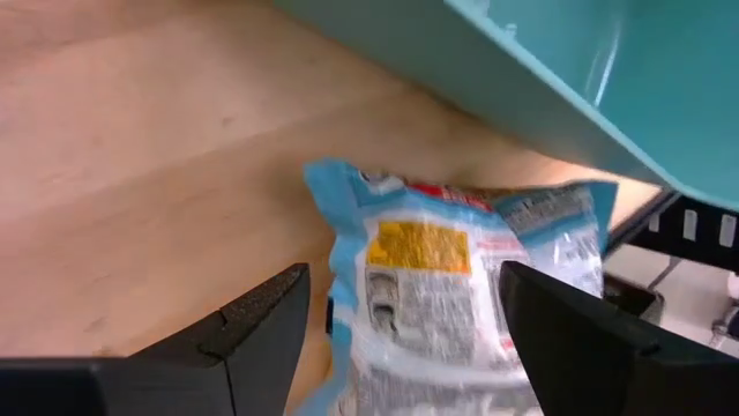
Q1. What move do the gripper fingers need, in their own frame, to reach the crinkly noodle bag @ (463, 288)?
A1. right 19 mm / down 9 mm / forward 8 mm

